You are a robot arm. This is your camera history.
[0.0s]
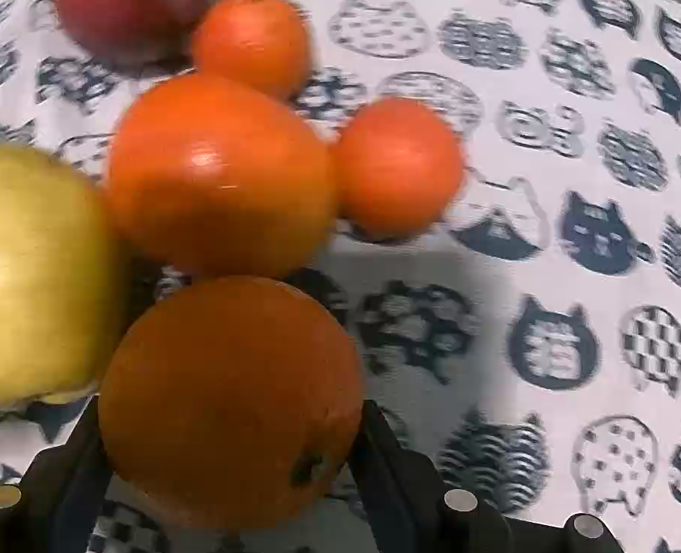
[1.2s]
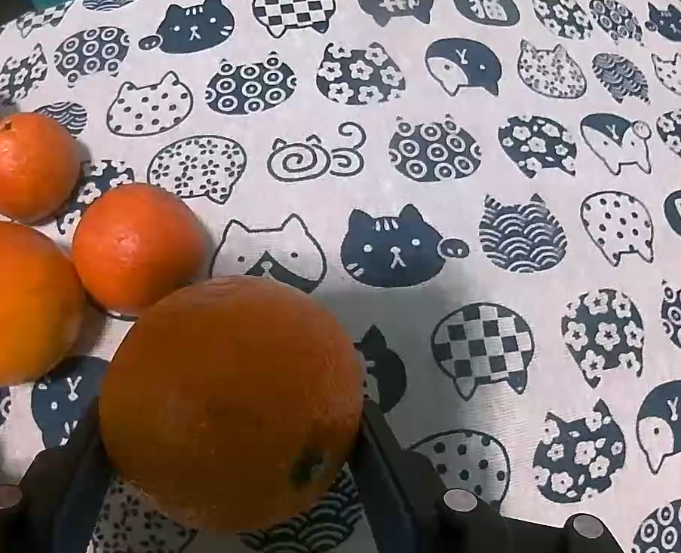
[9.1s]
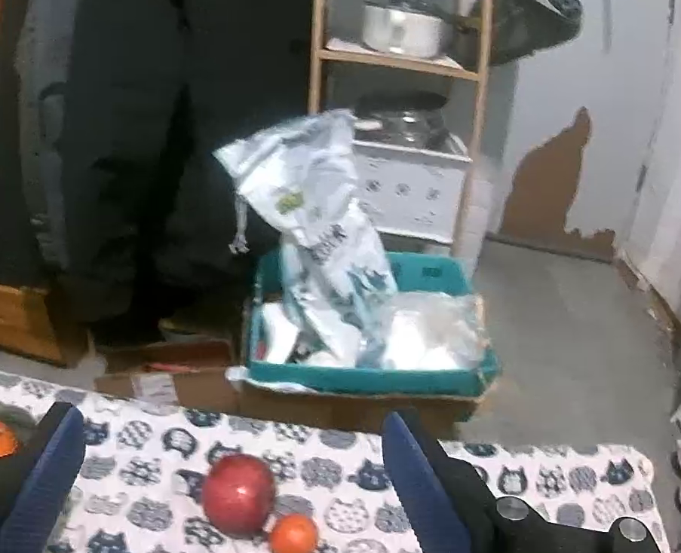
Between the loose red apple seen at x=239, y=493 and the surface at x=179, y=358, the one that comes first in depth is the loose red apple seen at x=239, y=493.
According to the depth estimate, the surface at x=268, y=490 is 36 cm from the camera.
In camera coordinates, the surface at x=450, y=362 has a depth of 64 cm.
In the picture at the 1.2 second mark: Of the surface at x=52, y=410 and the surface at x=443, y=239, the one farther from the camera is the surface at x=443, y=239.
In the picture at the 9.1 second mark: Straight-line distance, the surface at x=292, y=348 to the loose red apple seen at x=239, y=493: 33 cm.
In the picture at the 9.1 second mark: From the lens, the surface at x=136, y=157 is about 56 cm away.
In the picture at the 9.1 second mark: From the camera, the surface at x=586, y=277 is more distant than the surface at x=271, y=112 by 98 cm.
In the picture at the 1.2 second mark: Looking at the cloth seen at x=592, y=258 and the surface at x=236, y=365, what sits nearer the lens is the surface at x=236, y=365.
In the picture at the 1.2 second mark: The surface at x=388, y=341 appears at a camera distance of 16 cm.
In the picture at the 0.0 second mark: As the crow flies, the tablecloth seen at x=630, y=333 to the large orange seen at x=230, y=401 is 15 cm.
